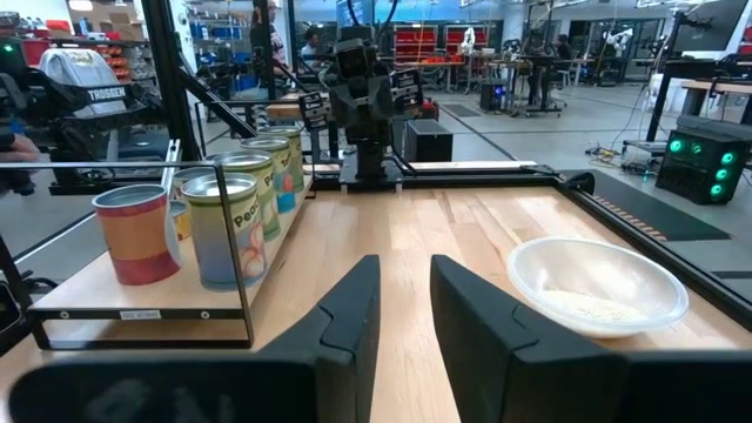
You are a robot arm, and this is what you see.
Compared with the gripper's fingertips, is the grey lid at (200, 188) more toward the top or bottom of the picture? Top.
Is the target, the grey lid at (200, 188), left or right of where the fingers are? Left.
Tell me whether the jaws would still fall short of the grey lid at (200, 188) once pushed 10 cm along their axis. Yes.
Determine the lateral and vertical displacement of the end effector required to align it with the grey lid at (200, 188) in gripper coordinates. Left by 17.1 cm, down by 4.7 cm.
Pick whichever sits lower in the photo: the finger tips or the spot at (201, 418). The spot at (201, 418).
